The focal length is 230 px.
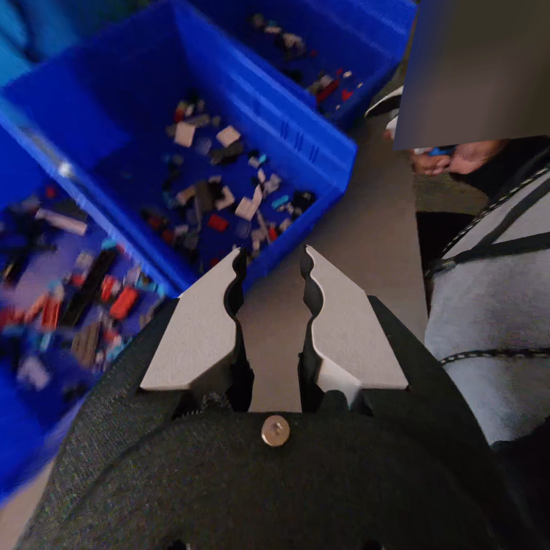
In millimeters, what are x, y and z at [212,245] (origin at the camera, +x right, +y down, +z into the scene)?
(-81, -38, 299)

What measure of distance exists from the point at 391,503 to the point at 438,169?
0.420 meters

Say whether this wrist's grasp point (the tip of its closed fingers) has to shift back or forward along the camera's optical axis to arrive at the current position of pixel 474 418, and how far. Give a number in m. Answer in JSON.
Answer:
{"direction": "back", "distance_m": 0.096}

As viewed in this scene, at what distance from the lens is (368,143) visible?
0.361 m

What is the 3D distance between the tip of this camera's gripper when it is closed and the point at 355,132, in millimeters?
325

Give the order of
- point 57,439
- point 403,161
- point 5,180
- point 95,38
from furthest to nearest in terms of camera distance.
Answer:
point 403,161, point 5,180, point 95,38, point 57,439

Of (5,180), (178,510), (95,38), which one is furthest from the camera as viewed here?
(5,180)

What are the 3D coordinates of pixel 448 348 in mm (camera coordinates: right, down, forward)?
(205, 87, 274)

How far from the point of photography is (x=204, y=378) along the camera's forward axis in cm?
6.5

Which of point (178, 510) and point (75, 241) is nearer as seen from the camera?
point (178, 510)

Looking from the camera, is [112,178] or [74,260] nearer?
[74,260]

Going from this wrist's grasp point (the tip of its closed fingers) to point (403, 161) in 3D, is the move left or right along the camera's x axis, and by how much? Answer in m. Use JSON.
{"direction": "right", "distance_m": 0.199}

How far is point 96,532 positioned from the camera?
0.038 metres

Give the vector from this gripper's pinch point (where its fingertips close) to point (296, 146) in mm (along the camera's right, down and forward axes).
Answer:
(26, -140, 128)

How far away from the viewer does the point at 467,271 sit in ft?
0.925

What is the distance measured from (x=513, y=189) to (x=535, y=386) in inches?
9.51

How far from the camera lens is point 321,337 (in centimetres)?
7.7

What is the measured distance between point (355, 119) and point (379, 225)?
17.8cm

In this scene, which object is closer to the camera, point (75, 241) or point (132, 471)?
point (132, 471)

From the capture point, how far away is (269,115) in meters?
0.278

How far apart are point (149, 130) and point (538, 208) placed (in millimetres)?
481

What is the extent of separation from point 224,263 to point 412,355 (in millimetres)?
87

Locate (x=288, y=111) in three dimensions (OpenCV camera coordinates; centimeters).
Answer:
(1.5, -18.1, 25.5)

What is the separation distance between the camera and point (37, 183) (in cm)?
29.6

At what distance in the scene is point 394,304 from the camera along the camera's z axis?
0.985 feet

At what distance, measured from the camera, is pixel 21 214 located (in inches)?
11.17

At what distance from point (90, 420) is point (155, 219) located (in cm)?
28.5
